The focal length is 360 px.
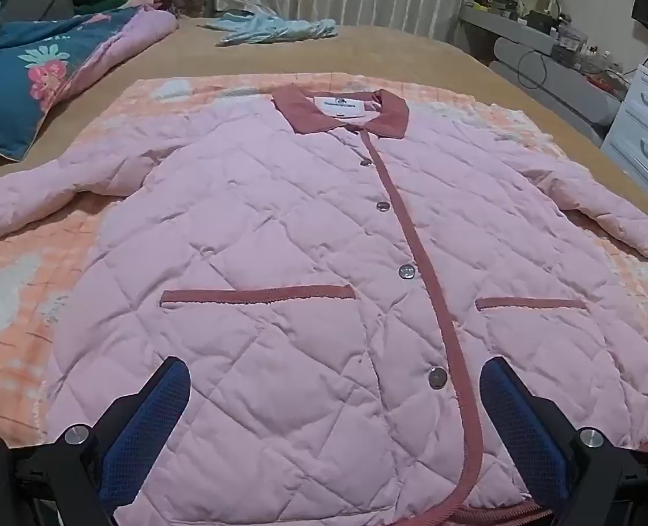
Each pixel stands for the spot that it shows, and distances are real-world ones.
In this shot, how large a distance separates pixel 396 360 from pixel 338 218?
0.159m

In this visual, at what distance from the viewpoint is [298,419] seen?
0.201 metres

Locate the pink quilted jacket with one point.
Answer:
[310,266]

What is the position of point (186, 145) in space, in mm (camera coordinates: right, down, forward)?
(-177, -151, 417)

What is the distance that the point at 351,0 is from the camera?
2194 mm

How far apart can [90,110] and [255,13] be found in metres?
2.045

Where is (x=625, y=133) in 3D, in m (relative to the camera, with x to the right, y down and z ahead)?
(1.368, -0.598, 1.102)

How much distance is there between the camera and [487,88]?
92.2 centimetres

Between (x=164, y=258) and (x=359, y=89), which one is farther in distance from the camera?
(x=359, y=89)

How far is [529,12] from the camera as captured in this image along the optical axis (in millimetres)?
1830

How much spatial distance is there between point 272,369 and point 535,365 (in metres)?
0.198

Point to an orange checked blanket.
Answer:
(4, 341)

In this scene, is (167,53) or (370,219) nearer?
(370,219)

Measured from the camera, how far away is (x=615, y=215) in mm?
420

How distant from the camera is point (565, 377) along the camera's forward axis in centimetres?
22.4

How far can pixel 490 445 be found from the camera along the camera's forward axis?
0.202 m

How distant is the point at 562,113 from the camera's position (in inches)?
56.96

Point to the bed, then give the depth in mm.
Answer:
[390,53], 1060 mm

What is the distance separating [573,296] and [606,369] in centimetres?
9.2
